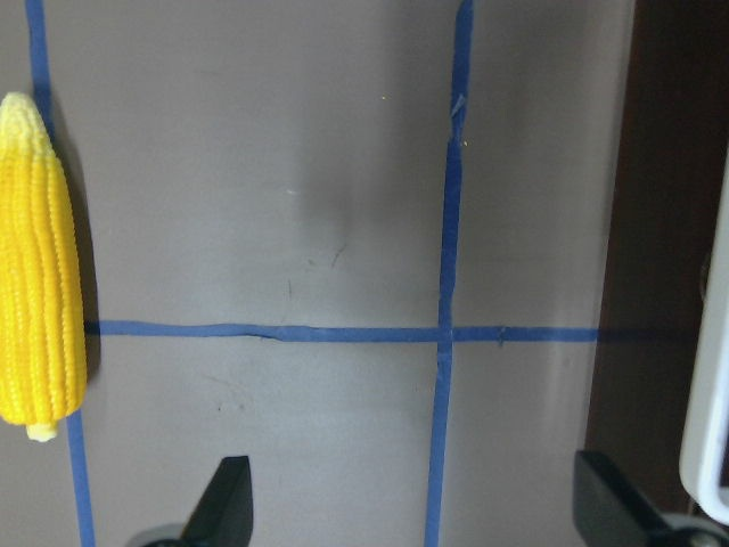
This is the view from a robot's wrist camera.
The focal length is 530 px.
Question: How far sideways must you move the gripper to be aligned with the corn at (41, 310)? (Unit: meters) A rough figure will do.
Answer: For the corn at (41, 310): 0.19 m left.

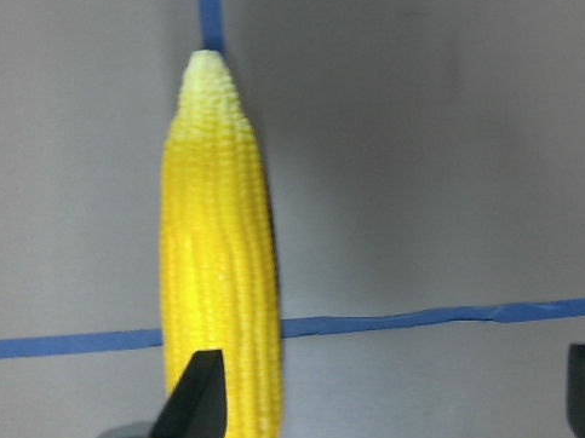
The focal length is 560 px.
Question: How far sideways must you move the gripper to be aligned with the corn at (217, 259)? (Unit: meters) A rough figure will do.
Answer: For the corn at (217, 259): 0.07 m left.

